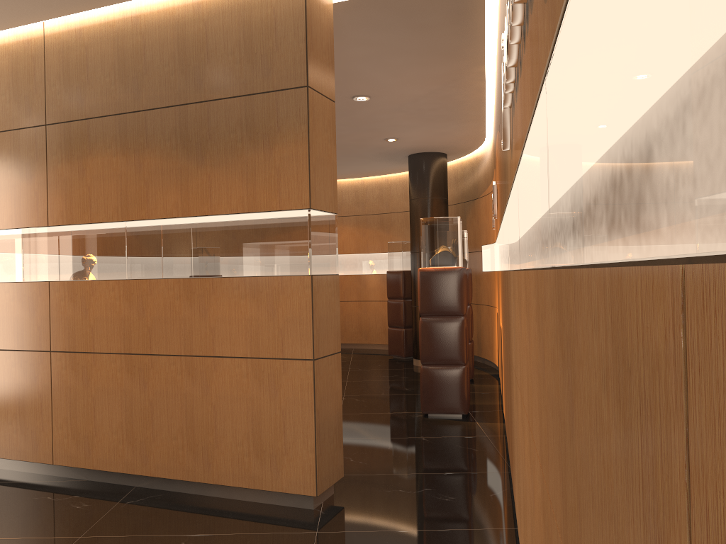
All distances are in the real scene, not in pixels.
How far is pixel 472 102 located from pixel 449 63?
4.50 ft

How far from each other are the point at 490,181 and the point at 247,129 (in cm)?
576

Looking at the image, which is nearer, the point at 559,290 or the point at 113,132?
the point at 559,290

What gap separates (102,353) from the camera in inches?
175

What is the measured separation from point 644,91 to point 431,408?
19.6 ft

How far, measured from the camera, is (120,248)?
437 centimetres

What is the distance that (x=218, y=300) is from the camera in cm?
407

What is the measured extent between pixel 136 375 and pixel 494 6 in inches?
143

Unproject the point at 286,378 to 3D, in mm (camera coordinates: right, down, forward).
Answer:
(-475, 659, 3883)

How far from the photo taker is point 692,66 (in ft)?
1.31

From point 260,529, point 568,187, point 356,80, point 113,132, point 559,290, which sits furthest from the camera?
point 356,80

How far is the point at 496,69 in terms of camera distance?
5.57 metres

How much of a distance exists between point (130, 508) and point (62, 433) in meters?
0.99

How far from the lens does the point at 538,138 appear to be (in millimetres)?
1531

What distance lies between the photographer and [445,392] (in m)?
6.24

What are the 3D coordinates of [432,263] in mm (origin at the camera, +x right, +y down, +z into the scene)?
(701, -82, 6309)

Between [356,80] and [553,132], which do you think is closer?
[553,132]

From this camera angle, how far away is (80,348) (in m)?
4.50

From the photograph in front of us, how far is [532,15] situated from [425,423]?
4.95m

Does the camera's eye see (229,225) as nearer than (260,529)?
No

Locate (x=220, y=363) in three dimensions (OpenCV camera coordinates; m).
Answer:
(-0.92, 0.59, 4.06)

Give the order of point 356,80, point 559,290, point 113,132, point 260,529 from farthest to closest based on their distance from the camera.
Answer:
point 356,80 → point 113,132 → point 260,529 → point 559,290

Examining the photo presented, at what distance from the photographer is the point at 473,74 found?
5938mm
